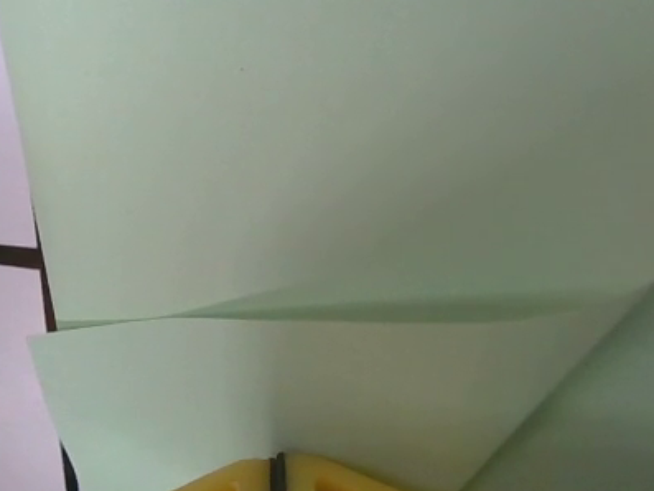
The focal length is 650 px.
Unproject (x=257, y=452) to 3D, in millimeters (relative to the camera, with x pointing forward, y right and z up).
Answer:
(96, -10, -31)

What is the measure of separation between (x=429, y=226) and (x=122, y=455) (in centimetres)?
6.9

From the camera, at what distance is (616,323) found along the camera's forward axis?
7.1cm

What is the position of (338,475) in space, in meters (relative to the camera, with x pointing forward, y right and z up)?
(0.083, 0.001, -0.029)

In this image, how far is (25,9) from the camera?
4.01 inches

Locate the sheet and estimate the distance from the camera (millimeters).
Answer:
(331, 101), 81 millimeters

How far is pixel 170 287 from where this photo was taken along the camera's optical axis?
9.8cm

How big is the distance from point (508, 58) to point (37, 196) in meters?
0.079

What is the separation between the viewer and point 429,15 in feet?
0.242

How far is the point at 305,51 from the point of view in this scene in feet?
0.267

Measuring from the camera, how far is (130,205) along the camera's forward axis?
99mm

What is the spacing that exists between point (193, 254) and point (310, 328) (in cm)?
2.1

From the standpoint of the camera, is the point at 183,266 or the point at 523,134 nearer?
the point at 523,134

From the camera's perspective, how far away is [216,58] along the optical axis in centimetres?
8.7

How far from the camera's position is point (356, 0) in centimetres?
7.7

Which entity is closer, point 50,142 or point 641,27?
point 641,27

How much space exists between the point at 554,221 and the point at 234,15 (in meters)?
0.047
